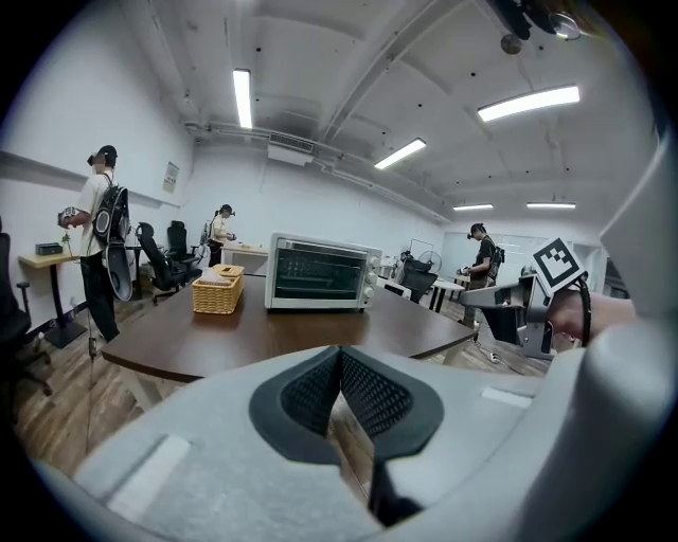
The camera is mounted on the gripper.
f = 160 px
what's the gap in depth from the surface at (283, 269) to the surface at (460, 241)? 4.48 m.
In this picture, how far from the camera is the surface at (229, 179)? 2.95 m.
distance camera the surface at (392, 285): 1.83 m.
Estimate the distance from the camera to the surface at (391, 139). 2.93 m.
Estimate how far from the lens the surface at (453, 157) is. 2.87 m.
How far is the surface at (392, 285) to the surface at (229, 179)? 4.01 m.
